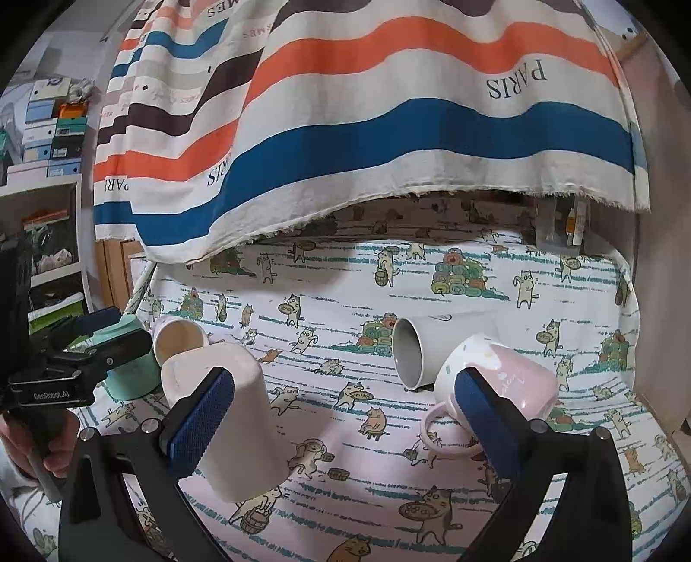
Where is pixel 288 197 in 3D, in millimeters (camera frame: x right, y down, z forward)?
(-65, -106, 281)

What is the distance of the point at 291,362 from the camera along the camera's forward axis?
1.143 ft

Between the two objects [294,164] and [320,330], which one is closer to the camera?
[294,164]

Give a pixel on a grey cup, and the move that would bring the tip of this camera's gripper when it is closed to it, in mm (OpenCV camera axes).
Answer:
(422, 345), offset (73, 15, 119)

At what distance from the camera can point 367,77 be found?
0.859 feet

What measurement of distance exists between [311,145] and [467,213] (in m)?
0.32

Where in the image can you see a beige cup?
(229, 414)

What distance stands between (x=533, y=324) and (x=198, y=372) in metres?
0.38

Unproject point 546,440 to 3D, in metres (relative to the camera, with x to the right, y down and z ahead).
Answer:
(0.058, 0.043, 0.052)

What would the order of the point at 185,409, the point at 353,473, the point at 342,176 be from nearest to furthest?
the point at 185,409, the point at 353,473, the point at 342,176

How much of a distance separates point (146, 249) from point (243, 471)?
0.49 meters

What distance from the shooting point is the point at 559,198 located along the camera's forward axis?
24.5cm

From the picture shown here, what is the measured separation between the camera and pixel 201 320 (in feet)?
1.56

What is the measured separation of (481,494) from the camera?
135 mm

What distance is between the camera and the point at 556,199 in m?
0.25

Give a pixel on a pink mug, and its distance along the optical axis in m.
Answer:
[509,379], 0.162 m

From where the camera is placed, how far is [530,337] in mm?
298

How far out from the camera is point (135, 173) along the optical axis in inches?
15.01

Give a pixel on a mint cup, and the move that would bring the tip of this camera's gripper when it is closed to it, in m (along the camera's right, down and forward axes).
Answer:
[129, 366], offset (-0.260, 0.053, 0.101)

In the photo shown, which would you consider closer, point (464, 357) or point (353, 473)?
point (353, 473)

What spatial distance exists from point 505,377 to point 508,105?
0.36 meters
